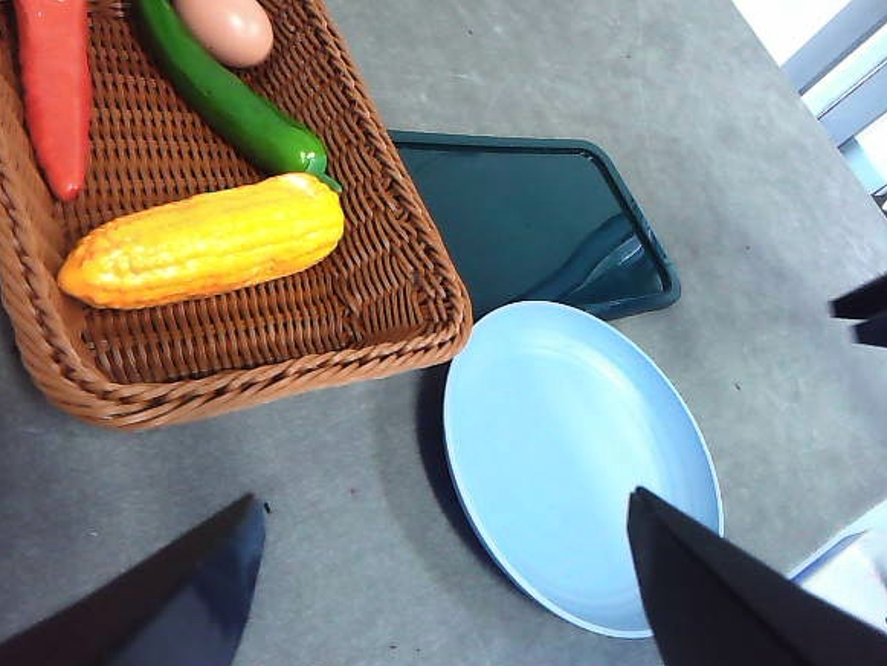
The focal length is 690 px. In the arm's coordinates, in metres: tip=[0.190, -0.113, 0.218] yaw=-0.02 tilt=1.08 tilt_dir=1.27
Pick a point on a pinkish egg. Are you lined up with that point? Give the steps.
Pinkish egg: at (223, 19)
Spot straight below the gripper: below the image
Error right in the image ≈ -0.074 m
Error up in the image ≈ 0.332 m
Image right, in the arm's axes = (cos(yaw), sin(yaw)) = (cos(-0.02), sin(-0.02)) = (1.000, -0.020)
Image up, in the arm's axes = (-sin(yaw), cos(yaw)) = (0.020, 1.000)
Move = error right * image right + error up * image up = -0.074 * (1.000, -0.020) + 0.332 * (0.020, 1.000) = (-0.067, 0.333) m
Target = tip + move = (0.190, -0.113) + (-0.067, 0.333) = (0.123, 0.220) m
Length of the move = sqrt((-0.067)^2 + 0.333^2) = 0.340 m
Lined up (within 0.02 m)? 0.340 >= 0.02, so no
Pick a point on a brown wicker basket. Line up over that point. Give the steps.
Brown wicker basket: at (261, 385)
Spot straight below the gripper: below the image
Error right in the image ≈ -0.016 m
Error up in the image ≈ 0.102 m
Image right, in the arm's axes = (cos(yaw), sin(yaw)) = (cos(-0.02), sin(-0.02)) = (1.000, -0.020)
Image up, in the arm's axes = (-sin(yaw), cos(yaw)) = (0.020, 1.000)
Move = error right * image right + error up * image up = -0.016 * (1.000, -0.020) + 0.102 * (0.020, 1.000) = (-0.014, 0.102) m
Target = tip + move = (0.190, -0.113) + (-0.014, 0.102) = (0.176, -0.011) m
Length of the move = sqrt((-0.014)^2 + 0.102^2) = 0.103 m
Lined up before the move (within 0.02 m)? 0.103 >= 0.02, so no
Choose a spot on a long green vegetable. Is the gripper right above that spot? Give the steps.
Long green vegetable: at (223, 100)
Spot straight below the gripper: below the image
Error right in the image ≈ -0.061 m
Error up in the image ≈ 0.281 m
Image right, in the arm's axes = (cos(yaw), sin(yaw)) = (cos(-0.02), sin(-0.02)) = (1.000, -0.020)
Image up, in the arm's axes = (-sin(yaw), cos(yaw)) = (0.020, 1.000)
Move = error right * image right + error up * image up = -0.061 * (1.000, -0.020) + 0.281 * (0.020, 1.000) = (-0.055, 0.282) m
Target = tip + move = (0.190, -0.113) + (-0.055, 0.282) = (0.135, 0.169) m
Length of the move = sqrt((-0.055)^2 + 0.282^2) = 0.287 m
Lined up (within 0.02 m)? 0.287 >= 0.02, so no
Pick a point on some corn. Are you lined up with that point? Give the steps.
Corn: at (200, 243)
Spot straight below the gripper: below the image
Error right in the image ≈ -0.051 m
Error up in the image ≈ 0.164 m
Image right, in the arm's axes = (cos(yaw), sin(yaw)) = (cos(-0.02), sin(-0.02)) = (1.000, -0.020)
Image up, in the arm's axes = (-sin(yaw), cos(yaw)) = (0.020, 1.000)
Move = error right * image right + error up * image up = -0.051 * (1.000, -0.020) + 0.164 * (0.020, 1.000) = (-0.048, 0.165) m
Target = tip + move = (0.190, -0.113) + (-0.048, 0.165) = (0.142, 0.052) m
Length of the move = sqrt((-0.048)^2 + 0.165^2) = 0.172 m
Lined up (within 0.02 m)? 0.172 >= 0.02, so no
